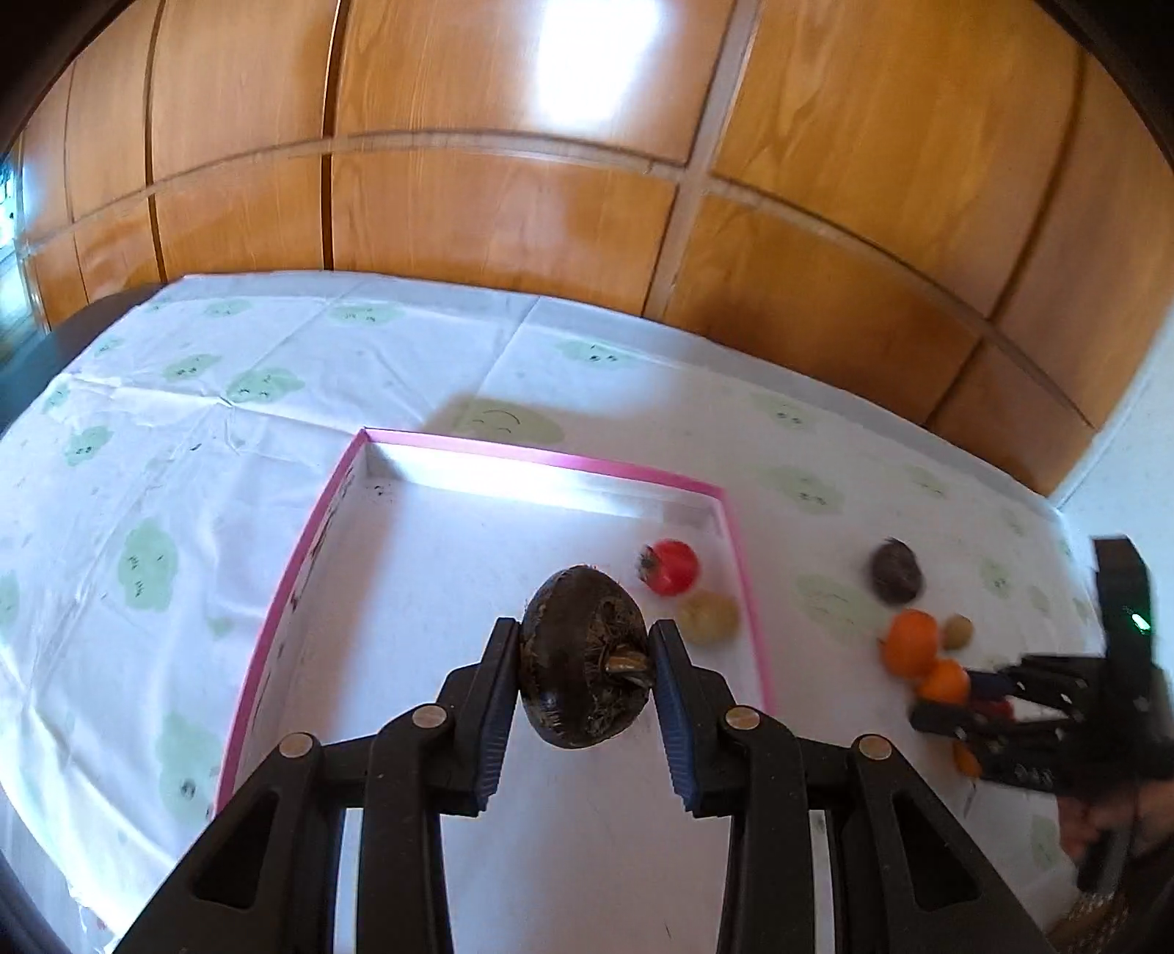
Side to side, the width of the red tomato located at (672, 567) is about 3 centimeters.
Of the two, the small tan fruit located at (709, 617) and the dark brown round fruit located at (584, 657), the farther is the small tan fruit.
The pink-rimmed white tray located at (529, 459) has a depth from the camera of 21 centimeters.
